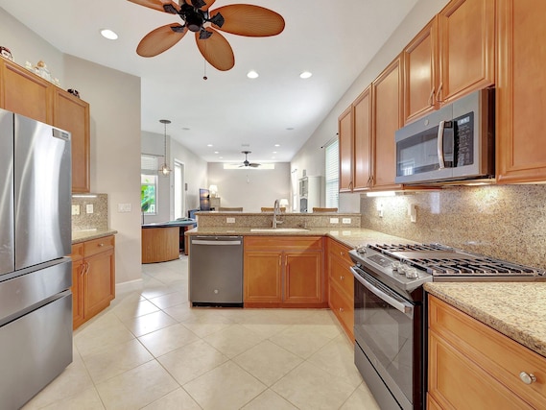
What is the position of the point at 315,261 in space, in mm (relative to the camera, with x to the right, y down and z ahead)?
(479, 651, 2951)

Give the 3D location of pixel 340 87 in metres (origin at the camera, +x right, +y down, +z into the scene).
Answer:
(1.01, -1.79, 3.93)

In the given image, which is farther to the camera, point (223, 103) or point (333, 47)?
point (223, 103)

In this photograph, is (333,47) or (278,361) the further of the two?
(333,47)

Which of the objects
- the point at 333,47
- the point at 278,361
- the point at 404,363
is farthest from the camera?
the point at 333,47

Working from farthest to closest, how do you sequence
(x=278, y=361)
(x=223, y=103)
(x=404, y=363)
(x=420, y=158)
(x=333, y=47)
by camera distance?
(x=223, y=103) → (x=333, y=47) → (x=278, y=361) → (x=420, y=158) → (x=404, y=363)

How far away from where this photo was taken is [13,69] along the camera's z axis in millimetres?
1974

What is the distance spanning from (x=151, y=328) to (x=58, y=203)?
1.50 metres

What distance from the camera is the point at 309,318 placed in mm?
2802

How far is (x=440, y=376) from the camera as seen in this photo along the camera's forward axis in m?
1.15

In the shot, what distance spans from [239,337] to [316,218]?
179 centimetres

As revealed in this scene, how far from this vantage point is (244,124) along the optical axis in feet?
18.7

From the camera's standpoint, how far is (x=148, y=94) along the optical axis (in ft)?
13.3

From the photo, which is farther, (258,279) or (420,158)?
(258,279)

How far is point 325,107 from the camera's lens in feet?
15.6

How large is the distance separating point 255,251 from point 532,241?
7.27ft

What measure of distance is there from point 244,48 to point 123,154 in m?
2.14

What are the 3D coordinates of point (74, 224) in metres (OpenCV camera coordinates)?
(-2.42, 0.23, 2.97)

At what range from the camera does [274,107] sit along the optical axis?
4.68 m

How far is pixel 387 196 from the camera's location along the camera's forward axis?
287 cm

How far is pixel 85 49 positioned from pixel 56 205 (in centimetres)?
226

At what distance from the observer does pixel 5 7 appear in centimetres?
222

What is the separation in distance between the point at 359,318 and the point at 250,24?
217 centimetres
